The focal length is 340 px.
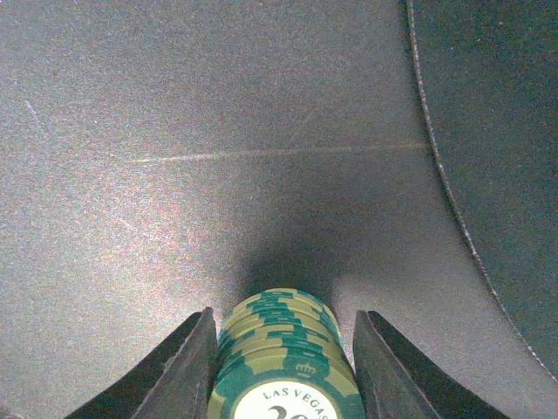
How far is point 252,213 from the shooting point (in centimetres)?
11.0

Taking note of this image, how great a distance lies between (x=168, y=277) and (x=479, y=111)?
0.111m

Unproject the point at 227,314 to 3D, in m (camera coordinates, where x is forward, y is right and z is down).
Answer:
(0.118, -0.017, 0.036)

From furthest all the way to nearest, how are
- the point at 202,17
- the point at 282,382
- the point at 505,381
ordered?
1. the point at 505,381
2. the point at 202,17
3. the point at 282,382

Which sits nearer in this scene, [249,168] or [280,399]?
[280,399]

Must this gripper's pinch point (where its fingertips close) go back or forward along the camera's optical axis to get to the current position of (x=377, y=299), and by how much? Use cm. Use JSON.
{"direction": "forward", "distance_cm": 2.0}

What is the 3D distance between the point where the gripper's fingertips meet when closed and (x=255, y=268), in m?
0.025

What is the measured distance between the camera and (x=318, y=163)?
0.106 m

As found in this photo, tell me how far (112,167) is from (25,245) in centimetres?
4.3

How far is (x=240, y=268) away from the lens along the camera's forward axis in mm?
114

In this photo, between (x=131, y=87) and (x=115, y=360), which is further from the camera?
(x=115, y=360)

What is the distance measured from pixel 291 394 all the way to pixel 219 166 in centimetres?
6.6

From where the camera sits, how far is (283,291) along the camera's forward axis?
112mm

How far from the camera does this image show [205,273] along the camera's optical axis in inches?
4.53

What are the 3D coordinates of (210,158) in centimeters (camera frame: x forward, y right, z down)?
(10.6, -2.0, -1.6)

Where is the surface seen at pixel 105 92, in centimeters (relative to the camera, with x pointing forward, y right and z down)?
(10.3, -5.2, -3.6)

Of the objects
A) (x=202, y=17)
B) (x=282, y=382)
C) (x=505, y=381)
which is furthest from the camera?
(x=505, y=381)

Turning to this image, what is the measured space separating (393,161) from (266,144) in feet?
0.129

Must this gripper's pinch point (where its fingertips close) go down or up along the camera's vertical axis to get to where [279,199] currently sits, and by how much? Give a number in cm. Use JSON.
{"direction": "up", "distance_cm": 3.7}

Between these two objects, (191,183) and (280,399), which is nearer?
(280,399)

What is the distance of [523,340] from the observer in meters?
0.115

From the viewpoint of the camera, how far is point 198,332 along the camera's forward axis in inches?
3.02

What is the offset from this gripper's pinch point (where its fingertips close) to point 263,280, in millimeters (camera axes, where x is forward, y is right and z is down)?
(20, -7, -10)

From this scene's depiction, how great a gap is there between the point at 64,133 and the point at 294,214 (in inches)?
3.02

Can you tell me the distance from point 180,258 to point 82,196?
3.8cm

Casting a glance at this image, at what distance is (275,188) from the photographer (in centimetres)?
10.8

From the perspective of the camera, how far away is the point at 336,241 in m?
0.111
